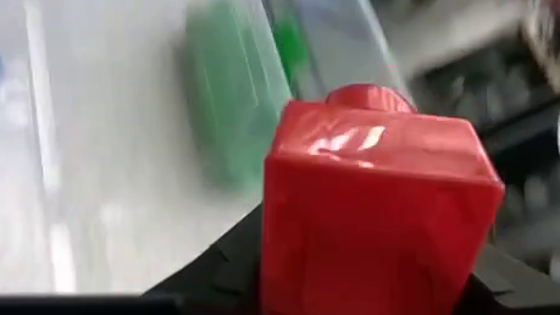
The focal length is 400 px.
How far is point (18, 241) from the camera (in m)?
0.270
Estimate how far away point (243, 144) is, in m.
0.366
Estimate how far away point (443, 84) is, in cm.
281.3
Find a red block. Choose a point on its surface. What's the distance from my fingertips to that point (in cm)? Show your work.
Where the fingertips would meet: pixel (336, 218), depth: about 10.9 cm
Red block: pixel (386, 187), depth: about 6.0 cm
Forward = object depth - fingertip depth = 6.0 - 10.9 = -4.9 cm
Right of the fingertips: about 0.3 cm
Down from the fingertips: about -1.3 cm
Straight-line distance = sqrt(forward^2 + right^2 + down^2) = sqrt((-4.9)^2 + 0.3^2 + (-1.3)^2) = 5.1 cm
